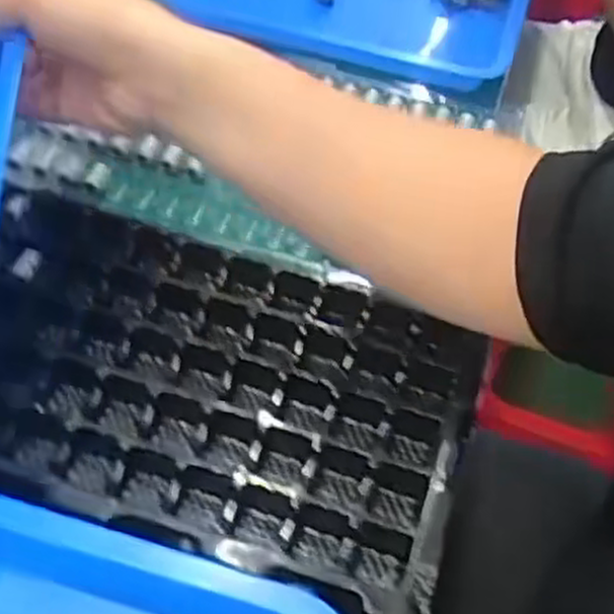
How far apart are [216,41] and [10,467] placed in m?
0.242

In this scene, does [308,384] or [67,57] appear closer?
[67,57]

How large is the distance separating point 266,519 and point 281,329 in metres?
0.121

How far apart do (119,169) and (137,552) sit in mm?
307

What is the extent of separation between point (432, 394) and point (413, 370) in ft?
0.070

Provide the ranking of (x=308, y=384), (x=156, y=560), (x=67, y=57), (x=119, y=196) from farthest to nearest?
1. (x=119, y=196)
2. (x=308, y=384)
3. (x=67, y=57)
4. (x=156, y=560)

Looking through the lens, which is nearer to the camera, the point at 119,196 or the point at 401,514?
the point at 401,514

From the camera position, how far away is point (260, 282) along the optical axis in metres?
0.530

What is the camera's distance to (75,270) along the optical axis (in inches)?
20.67

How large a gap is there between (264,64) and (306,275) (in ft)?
0.535

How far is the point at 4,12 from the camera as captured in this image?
422 mm

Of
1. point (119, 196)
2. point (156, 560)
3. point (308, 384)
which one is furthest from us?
point (119, 196)

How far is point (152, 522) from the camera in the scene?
0.400m

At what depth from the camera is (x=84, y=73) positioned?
42.7cm

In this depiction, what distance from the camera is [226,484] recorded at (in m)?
0.434

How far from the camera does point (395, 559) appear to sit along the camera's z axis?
43.0cm

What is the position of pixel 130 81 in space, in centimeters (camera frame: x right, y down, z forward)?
(-9.2, -11.7, 42.3)

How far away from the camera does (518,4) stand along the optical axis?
832 mm

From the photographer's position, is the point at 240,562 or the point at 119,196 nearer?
the point at 240,562

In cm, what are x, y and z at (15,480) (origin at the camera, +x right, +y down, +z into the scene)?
(-14.8, 8.9, 40.6)

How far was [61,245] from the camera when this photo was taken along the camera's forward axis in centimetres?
52.9

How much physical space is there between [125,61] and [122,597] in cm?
27.0

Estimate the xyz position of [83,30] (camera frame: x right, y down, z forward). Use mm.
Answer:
(-114, -141, 418)
